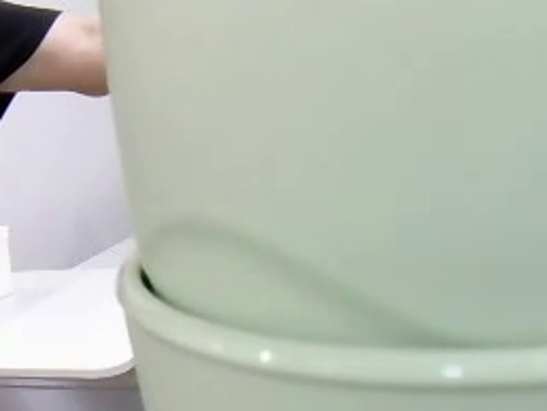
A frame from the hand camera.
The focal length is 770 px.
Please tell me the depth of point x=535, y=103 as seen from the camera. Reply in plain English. The estimated depth of point x=535, y=103 from the camera is 5.4 cm.
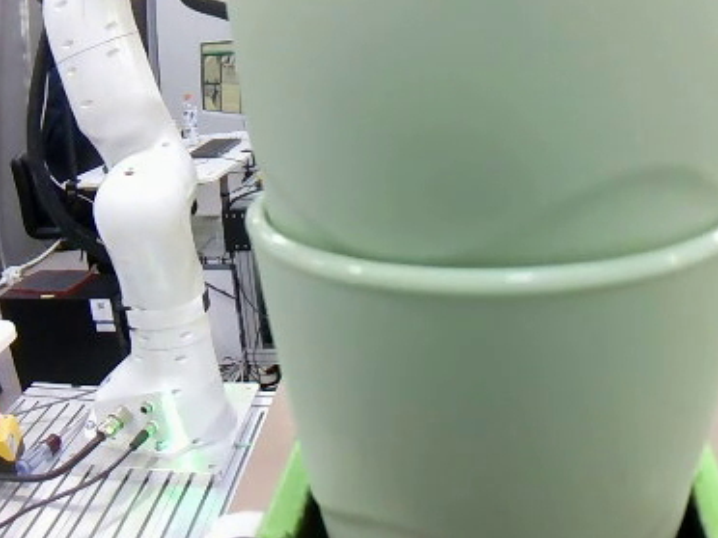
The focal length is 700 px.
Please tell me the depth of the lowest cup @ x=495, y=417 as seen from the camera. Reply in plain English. The estimated depth of the lowest cup @ x=495, y=417 from the camera is 7.2 cm.
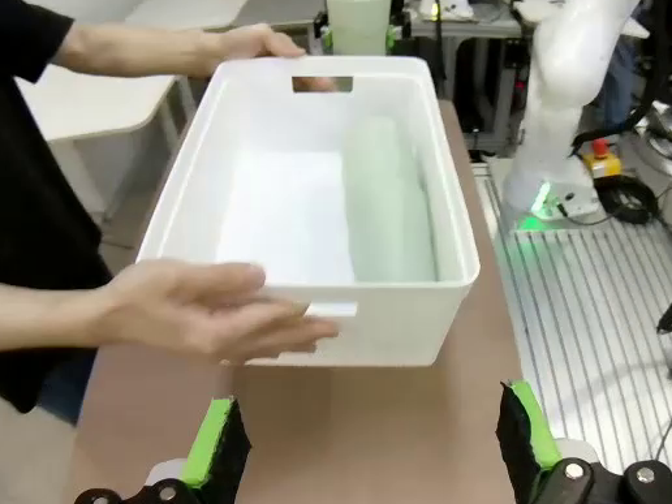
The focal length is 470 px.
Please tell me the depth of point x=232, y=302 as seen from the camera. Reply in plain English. The estimated depth of point x=232, y=302 from the camera is 31.6 cm.
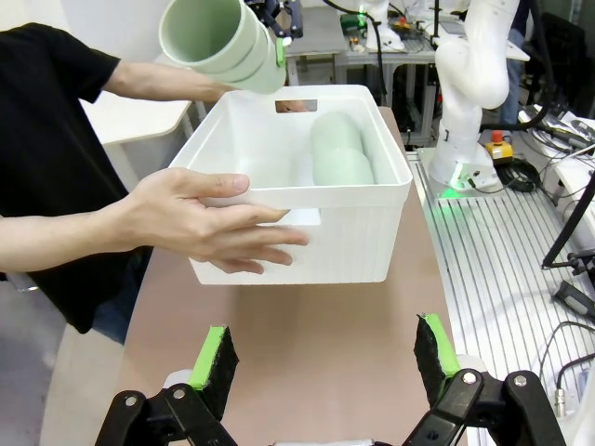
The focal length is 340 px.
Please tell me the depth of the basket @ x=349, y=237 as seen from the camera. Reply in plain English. The estimated depth of the basket @ x=349, y=237 from the camera is 35.1 cm.
